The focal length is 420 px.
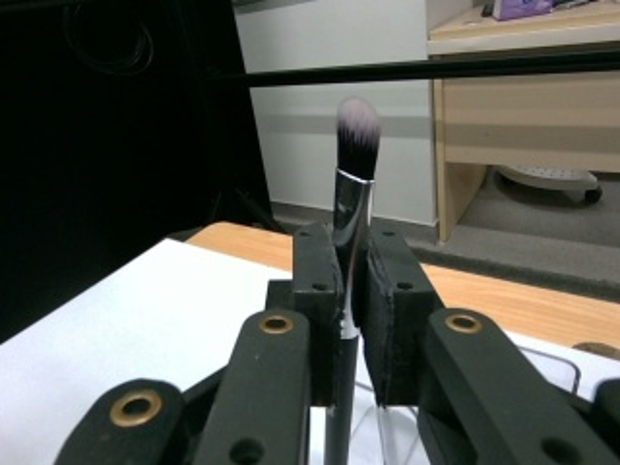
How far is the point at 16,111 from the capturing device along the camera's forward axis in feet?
3.717

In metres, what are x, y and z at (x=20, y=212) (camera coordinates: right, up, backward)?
(-0.815, 0.057, -1.172)

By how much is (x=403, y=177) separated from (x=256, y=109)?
0.680 m

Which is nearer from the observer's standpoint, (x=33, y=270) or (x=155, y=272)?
(x=155, y=272)

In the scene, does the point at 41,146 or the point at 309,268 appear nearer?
the point at 309,268

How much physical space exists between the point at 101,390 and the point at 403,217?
4.542 feet

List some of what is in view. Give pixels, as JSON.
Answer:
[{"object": "makeup brush", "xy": [349, 183]}]

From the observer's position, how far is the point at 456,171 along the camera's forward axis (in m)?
1.582

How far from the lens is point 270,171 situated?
1.886 m

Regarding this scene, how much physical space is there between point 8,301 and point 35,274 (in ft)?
0.325

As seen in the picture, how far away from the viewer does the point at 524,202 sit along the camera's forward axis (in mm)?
1773

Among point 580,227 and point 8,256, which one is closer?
point 8,256

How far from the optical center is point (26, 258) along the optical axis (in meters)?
1.202

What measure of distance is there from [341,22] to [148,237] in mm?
1001

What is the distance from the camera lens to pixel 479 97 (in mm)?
1296

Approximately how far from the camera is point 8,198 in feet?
3.752

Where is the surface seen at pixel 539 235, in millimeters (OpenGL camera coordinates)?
(844, -11, -1547)

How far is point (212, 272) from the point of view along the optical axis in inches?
20.98
